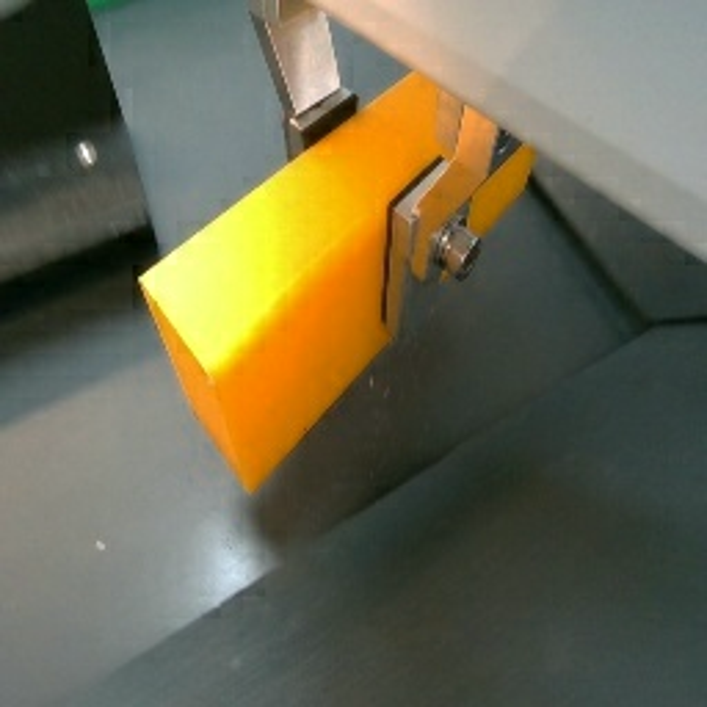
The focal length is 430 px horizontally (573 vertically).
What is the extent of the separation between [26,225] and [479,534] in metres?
0.237

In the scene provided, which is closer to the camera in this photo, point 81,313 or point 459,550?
point 459,550

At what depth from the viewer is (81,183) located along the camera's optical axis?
0.751 ft

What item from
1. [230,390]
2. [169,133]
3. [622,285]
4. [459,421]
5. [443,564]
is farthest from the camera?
[169,133]

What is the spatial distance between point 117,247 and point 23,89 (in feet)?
0.264

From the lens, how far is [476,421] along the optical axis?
192 mm

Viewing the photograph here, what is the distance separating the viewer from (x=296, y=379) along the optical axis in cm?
13.2

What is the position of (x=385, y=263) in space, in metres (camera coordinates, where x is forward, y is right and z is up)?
(0.140, 0.013, 0.022)

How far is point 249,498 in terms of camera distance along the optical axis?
6.83 inches

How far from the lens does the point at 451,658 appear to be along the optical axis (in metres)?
0.106

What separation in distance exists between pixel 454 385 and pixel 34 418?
0.184 metres

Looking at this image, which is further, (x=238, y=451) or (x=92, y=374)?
(x=92, y=374)

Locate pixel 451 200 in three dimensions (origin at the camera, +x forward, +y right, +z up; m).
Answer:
(0.121, 0.030, 0.032)

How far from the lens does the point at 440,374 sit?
20.1 cm

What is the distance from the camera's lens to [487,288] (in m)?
0.222

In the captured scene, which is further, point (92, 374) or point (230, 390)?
point (92, 374)

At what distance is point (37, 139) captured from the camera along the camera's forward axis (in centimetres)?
23.6

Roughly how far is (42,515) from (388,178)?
0.161 m

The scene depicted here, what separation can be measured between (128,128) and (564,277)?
261 millimetres

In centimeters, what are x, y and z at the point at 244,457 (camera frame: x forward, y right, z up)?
(13.0, -3.0, -2.3)

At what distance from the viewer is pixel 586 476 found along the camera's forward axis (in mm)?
141

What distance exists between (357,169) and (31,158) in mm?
205

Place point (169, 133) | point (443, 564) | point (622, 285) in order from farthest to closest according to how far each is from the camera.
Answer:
point (169, 133), point (622, 285), point (443, 564)
